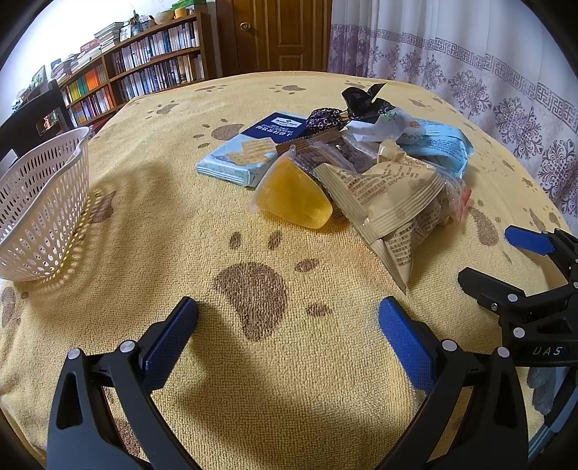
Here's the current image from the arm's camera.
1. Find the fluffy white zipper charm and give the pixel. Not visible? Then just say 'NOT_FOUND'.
NOT_FOUND
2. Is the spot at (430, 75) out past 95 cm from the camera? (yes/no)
no
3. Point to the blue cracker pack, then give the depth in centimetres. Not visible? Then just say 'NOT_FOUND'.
(249, 148), 17.5 cm
